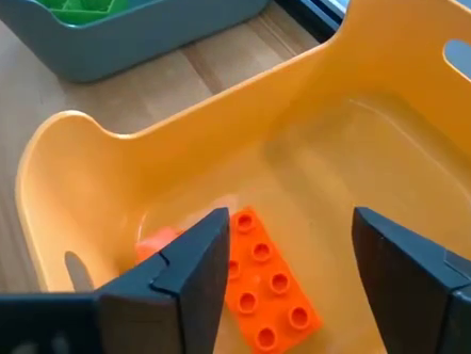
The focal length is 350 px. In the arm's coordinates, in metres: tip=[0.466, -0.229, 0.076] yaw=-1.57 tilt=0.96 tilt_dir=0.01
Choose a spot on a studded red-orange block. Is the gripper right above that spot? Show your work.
Studded red-orange block: pixel (269, 279)
Spot straight below the gripper: (288, 272)
Gap right in the picture: about -0.009 m
Gap up in the picture: about -0.003 m
Picture right, in the arm's axes = (cos(yaw), sin(yaw)) = (cos(-1.57), sin(-1.57)) = (0.001, -1.000)
Picture up, in the arm's axes = (-sin(yaw), cos(yaw)) = (1.000, 0.001)
Move = gap right * picture right + gap up * picture up = -0.009 * (0.001, -1.000) + (-0.003) * (1.000, 0.001) = (-0.003, 0.009) m
Goal = tip + move = (0.466, -0.229) + (-0.003, 0.009) = (0.463, -0.220) m
Distance to move = sqrt((-0.003)^2 + 0.009^2) = 0.009 m
Lined up (within 0.02 m)? 0.009 < 0.02, so yes
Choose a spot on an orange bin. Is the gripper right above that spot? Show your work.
Orange bin: pixel (416, 173)
Spot straight below the gripper: (288, 272)
Gap right in the picture: about 0.080 m
Gap up in the picture: about 0.066 m
Picture right, in the arm's axes = (cos(yaw), sin(yaw)) = (cos(-1.57), sin(-1.57)) = (0.001, -1.000)
Picture up, in the arm's axes = (-sin(yaw), cos(yaw)) = (1.000, 0.001)
Move = gap right * picture right + gap up * picture up = 0.080 * (0.001, -1.000) + 0.066 * (1.000, 0.001) = (0.066, -0.080) m
Goal = tip + move = (0.466, -0.229) + (0.066, -0.080) = (0.532, -0.309) m
Distance to move = sqrt(0.066^2 + (-0.080)^2) = 0.104 m
Lined up (within 0.02 m)? 0.104 >= 0.02, so no
